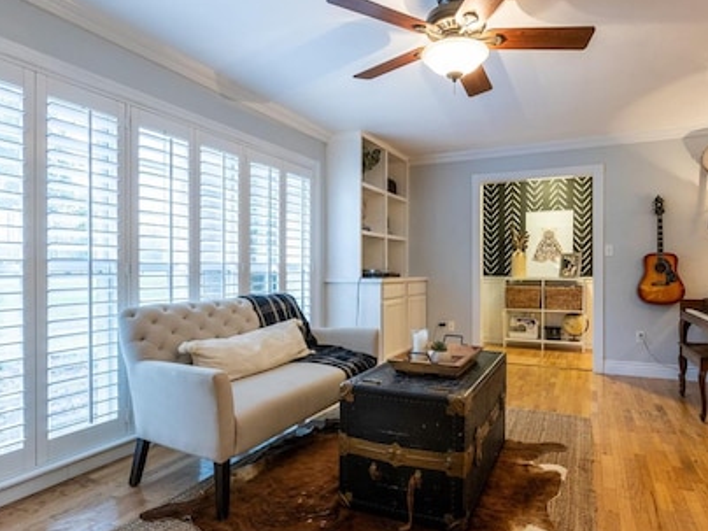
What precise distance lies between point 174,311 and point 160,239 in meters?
0.49

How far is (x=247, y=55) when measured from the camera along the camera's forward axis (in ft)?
9.22

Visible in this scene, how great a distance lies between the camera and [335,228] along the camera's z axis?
4.26 metres

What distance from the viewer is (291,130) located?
3.90 metres

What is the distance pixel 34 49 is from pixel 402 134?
2.79 metres

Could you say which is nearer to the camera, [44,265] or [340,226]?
[44,265]

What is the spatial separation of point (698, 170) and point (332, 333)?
142 inches

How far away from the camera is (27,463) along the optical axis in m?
2.18

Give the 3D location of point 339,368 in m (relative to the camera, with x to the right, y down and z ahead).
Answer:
(-0.06, 0.62, 2.60)

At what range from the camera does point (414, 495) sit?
1678 mm

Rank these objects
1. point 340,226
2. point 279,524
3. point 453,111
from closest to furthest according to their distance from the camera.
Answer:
point 279,524 → point 453,111 → point 340,226

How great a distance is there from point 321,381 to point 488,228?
4.34 meters

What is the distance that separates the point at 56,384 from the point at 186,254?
0.98 m

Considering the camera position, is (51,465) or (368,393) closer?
(368,393)

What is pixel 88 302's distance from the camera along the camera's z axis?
2.41 meters

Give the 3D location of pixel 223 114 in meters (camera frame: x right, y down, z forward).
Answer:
(-0.88, -1.05, 3.25)

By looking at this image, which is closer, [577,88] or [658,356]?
[577,88]

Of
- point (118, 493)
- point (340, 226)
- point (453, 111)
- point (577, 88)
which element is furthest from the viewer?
point (340, 226)

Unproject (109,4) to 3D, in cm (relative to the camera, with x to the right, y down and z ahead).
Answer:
(-118, -129, 239)

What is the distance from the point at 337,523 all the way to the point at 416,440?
1.55 ft

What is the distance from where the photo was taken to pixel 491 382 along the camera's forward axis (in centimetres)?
198

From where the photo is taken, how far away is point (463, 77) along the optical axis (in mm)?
2220

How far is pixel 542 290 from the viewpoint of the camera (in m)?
5.40
